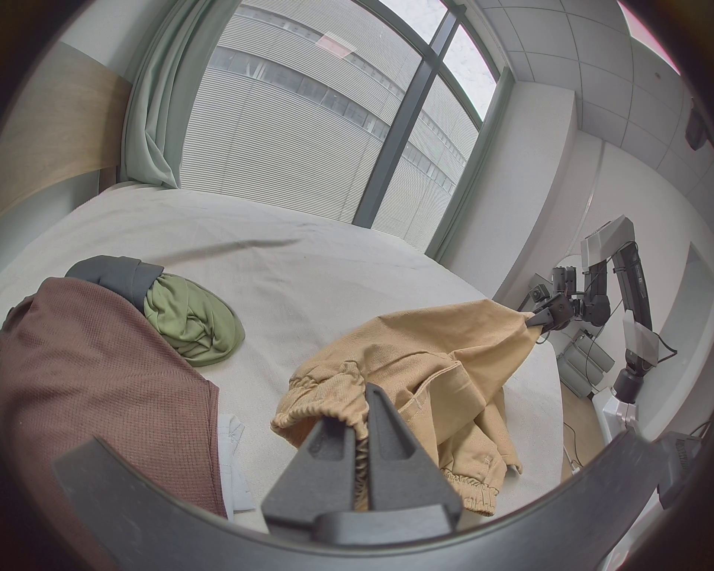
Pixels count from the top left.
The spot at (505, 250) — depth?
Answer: I'd estimate 159 centimetres.
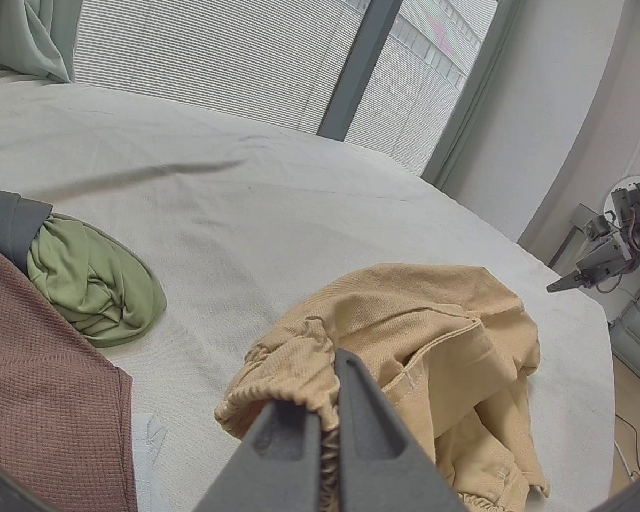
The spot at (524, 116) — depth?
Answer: I'd estimate 150 centimetres.
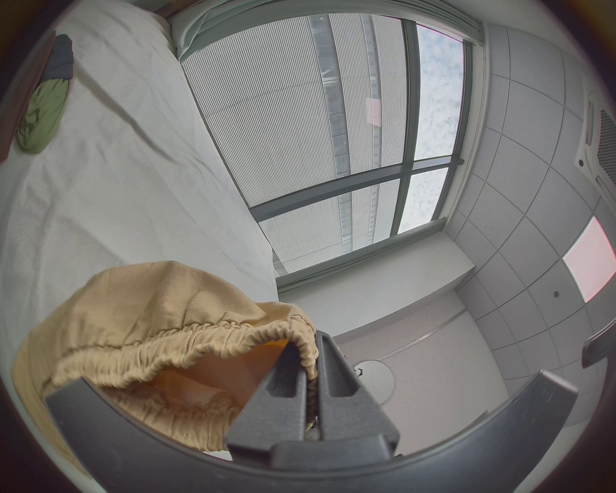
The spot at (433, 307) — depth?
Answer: I'd estimate 220 centimetres.
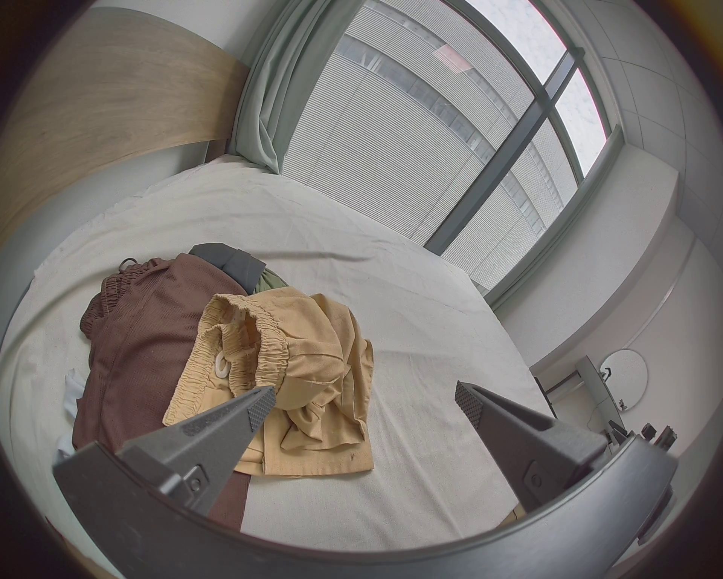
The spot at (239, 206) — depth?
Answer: I'd estimate 52 centimetres.
